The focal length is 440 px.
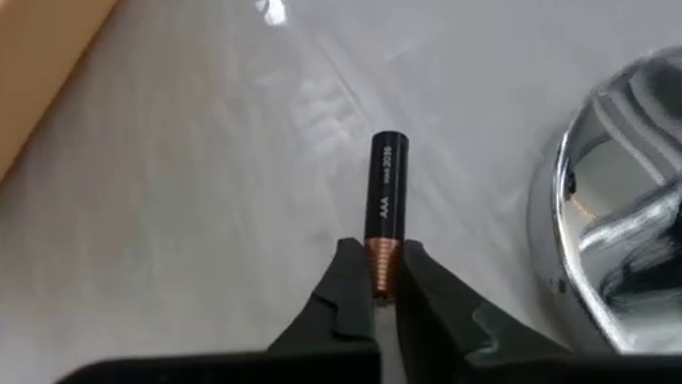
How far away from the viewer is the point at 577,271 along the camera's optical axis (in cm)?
9.8

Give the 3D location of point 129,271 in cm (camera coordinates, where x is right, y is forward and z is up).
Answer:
(-5.8, 12.2, -2.2)

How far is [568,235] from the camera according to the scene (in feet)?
0.33

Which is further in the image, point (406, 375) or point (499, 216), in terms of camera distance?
point (499, 216)

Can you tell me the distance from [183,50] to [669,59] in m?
0.14

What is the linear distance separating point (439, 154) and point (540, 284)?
44mm

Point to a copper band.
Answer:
[384, 262]

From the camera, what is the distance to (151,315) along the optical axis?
0.12 meters

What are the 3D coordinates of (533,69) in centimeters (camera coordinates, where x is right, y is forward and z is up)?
(5.9, 13.2, 3.7)

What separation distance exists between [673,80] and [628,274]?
0.171 ft

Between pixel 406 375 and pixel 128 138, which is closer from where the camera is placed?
pixel 406 375

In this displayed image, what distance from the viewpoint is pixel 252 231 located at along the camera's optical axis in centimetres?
12.3

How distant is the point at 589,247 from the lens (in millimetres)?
98

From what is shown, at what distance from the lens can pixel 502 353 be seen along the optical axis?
5.9 cm

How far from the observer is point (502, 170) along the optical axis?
0.12 m

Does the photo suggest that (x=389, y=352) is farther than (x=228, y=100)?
No

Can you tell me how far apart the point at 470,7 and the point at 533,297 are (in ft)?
0.31

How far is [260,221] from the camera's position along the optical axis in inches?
4.86
